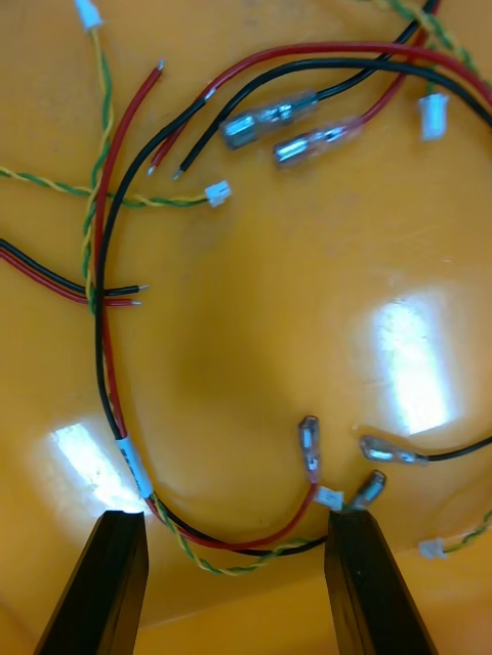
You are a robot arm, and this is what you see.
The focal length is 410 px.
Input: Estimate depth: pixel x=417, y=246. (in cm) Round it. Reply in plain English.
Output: Pixel x=417, y=246 has a depth from the camera of 11 cm.
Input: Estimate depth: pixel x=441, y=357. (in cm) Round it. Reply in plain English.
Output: Pixel x=441, y=357 has a depth from the camera of 12 cm.
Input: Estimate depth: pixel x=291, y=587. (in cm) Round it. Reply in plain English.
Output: Pixel x=291, y=587 has a depth from the camera of 15 cm.
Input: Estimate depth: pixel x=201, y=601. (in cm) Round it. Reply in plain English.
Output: Pixel x=201, y=601 has a depth from the camera of 15 cm.
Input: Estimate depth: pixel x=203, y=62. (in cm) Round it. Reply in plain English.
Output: Pixel x=203, y=62 has a depth from the camera of 9 cm.
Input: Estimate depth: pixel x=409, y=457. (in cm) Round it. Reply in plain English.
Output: Pixel x=409, y=457 has a depth from the camera of 13 cm.
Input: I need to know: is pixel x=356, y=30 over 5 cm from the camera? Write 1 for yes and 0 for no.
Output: 1
